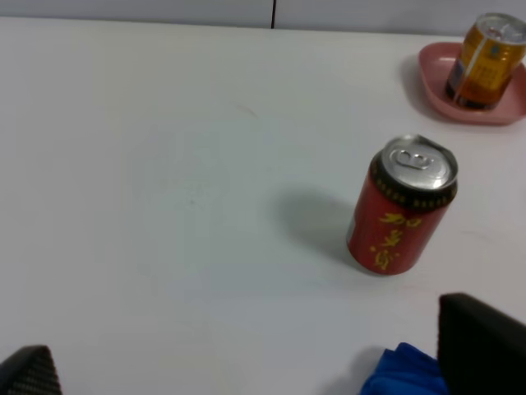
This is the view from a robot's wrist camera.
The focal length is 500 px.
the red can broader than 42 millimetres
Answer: Yes
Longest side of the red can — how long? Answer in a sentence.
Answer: Taking its longest dimension, the red can measures about 126 millimetres.
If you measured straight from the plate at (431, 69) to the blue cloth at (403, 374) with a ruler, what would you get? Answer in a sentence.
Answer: The distance from the plate to the blue cloth is 434 millimetres.
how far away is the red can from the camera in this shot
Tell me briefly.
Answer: The red can sits 374 millimetres from the camera.
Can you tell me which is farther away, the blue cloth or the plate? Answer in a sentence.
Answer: Of the blue cloth and the plate, the one with the larger depth is the plate.
